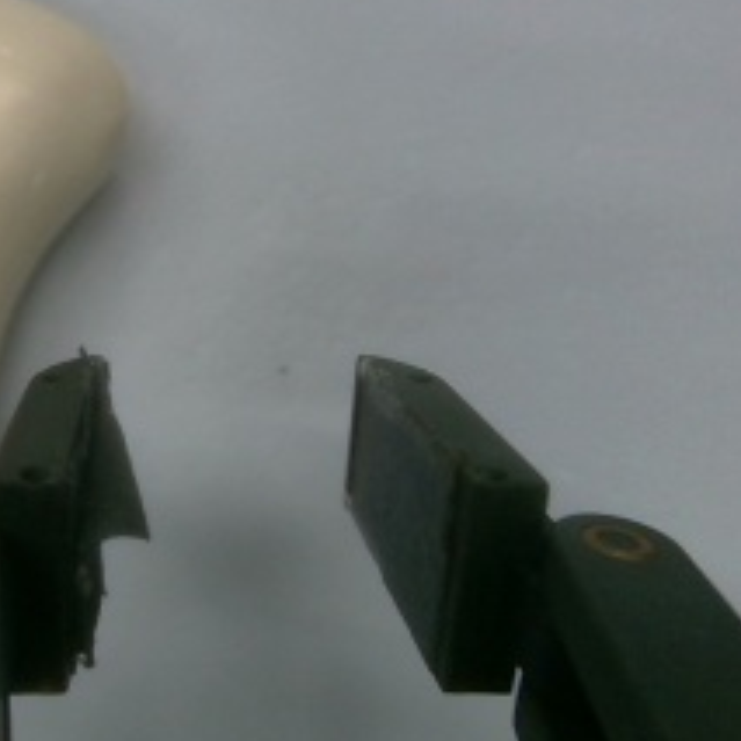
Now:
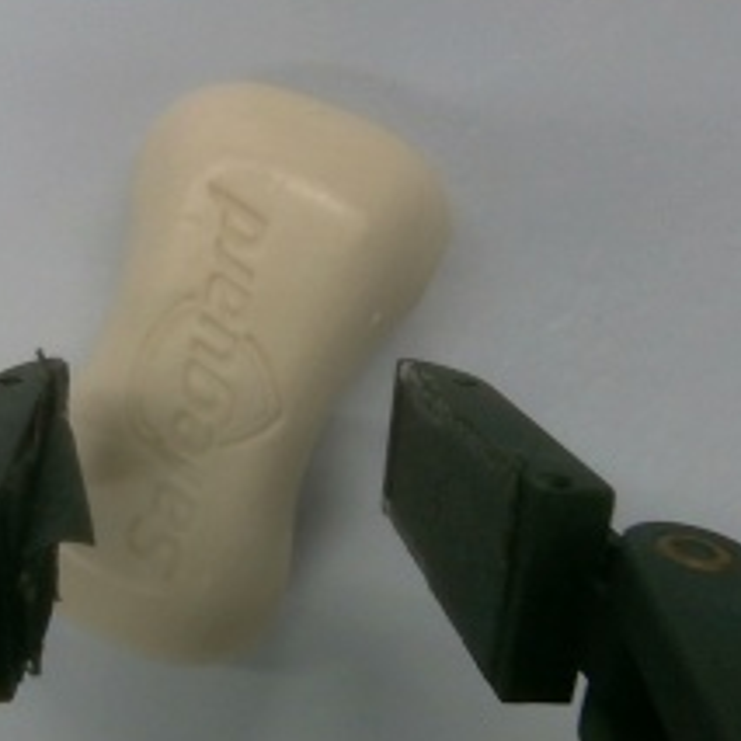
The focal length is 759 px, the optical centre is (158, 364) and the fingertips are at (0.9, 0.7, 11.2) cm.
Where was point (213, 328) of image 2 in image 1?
out of view
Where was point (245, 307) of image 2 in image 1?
out of view
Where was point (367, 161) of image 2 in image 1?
[32, 36]
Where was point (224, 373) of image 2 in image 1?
out of view
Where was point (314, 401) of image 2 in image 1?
out of view
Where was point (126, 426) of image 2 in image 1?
out of view
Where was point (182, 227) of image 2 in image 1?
out of view
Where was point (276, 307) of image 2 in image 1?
out of view
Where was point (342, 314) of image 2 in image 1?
[3, 174]
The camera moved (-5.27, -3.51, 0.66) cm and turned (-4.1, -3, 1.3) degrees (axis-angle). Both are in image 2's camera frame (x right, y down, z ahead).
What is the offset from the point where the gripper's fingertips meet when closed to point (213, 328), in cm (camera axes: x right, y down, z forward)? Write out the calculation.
Match in image 1: out of view, so can't triangulate
Depth by eye ≈ 12.9 cm
Right of the camera = (x - centre x) × depth / focal length = (213 - 158) × 12.9 / 759 = 0.9 cm
Down from the camera = (y - centre y) × depth / focal length = (328 - 364) × 12.9 / 759 = -0.6 cm
From the fingertips = (right, down, depth) - fingertips = (0.9, -0.6, 12.9) - (0.9, 0.7, 11.2) = (0.0, -1.3, 1.7) cm
If I closed now, would that point be between the fingertips? no
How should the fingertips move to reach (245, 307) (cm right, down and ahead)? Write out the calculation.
Match in image 1: out of view, so can't triangulate
Depth by eye ≈ 12.8 cm
Right of the camera = (x - centre x) × depth / focal length = (245 - 158) × 12.8 / 759 = 1.5 cm
Down from the camera = (y - centre y) × depth / focal length = (307 - 364) × 12.8 / 759 = -1.0 cm
From the fingertips = (right, down, depth) - fingertips = (1.5, -1.0, 12.8) - (0.9, 0.7, 11.2) = (0.6, -1.7, 1.6) cm
If I closed now, would that point be between the fingertips? no
